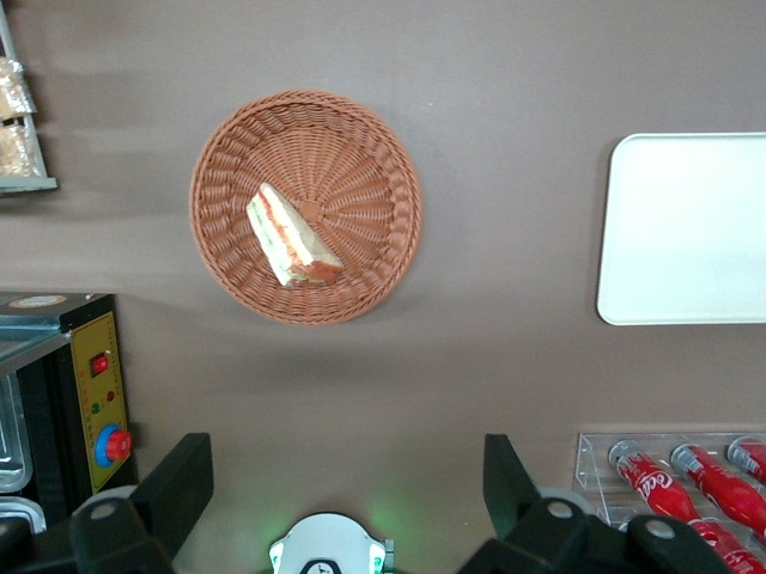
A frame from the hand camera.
**Robot, how far forward along the gripper's axis is the sandwich at pixel x=290, y=237 from your fingertips? (in centimeters) Answer in JSON.**
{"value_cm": 40.6}

**How should I move, left or right, to get my gripper in line with the sandwich at pixel x=290, y=237? Answer in JSON.**
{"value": "left"}

**Need the vertical delta between the gripper's pointing axis and the sandwich at pixel x=290, y=237 in end-effector coordinates. (in centimeters) Answer in JSON. Count up as positive.**
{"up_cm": 5.3}

